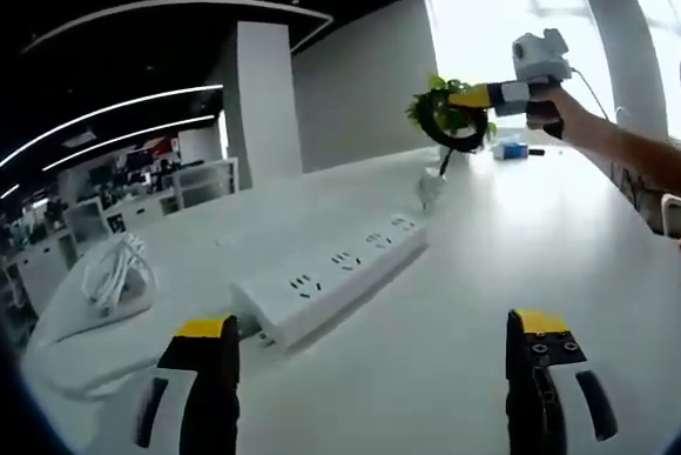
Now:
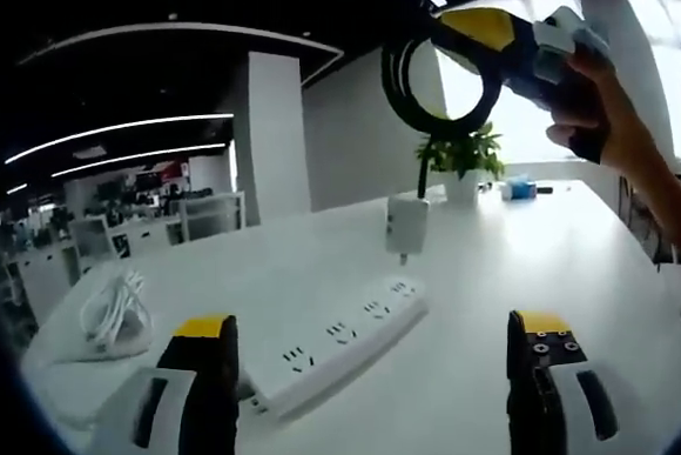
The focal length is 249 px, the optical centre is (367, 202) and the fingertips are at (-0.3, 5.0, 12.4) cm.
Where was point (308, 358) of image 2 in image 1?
[315, 284]
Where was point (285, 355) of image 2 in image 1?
[292, 282]
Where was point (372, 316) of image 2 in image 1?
[375, 246]
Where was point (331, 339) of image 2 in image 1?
[337, 266]
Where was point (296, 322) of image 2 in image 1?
[300, 255]
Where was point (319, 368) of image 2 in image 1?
[326, 296]
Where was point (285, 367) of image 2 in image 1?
[293, 294]
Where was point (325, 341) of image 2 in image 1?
[331, 268]
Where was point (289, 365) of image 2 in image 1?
[296, 291]
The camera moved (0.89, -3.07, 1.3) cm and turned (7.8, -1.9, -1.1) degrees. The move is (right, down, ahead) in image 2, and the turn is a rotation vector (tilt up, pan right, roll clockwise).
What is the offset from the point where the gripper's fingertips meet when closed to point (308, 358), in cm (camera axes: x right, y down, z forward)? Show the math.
Same point in image 1: (315, 284)
Lens distortion: too large to triangulate
Estimated depth ≈ 15.5 cm
Right of the camera ≈ -4.4 cm
Down from the camera ≈ 11.5 cm
Offset = (right, down, depth) - fingertips = (-4.4, 11.5, 15.5) - (-0.3, 5.0, 12.4) = (-4.1, 6.5, 3.1) cm
Between the fingers? no
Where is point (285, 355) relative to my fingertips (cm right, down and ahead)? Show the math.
Same point in image 1: (292, 282)
Lens distortion: too large to triangulate
Estimated depth ≈ 15.4 cm
Right of the camera ≈ -6.1 cm
Down from the camera ≈ 11.5 cm
Offset = (right, down, depth) - fingertips = (-6.1, 11.5, 15.4) - (-0.3, 5.0, 12.4) = (-5.8, 6.5, 3.0) cm
Between the fingers? no
